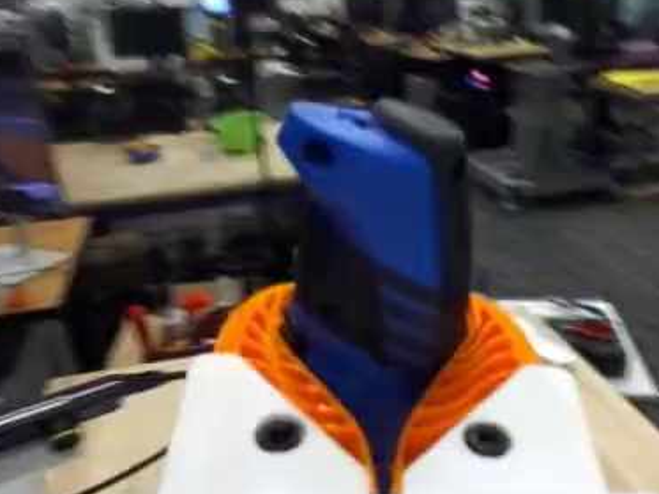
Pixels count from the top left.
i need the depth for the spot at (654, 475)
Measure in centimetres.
Close to 71.5 centimetres.
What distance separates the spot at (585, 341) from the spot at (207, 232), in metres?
Somewhere around 2.398 metres.
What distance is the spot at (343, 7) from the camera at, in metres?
Roughly 6.212 metres.
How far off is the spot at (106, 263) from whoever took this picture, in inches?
Its depth is about 119.2 inches.
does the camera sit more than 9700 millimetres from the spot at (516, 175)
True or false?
False
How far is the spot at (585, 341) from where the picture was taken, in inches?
Around 51.0 inches.
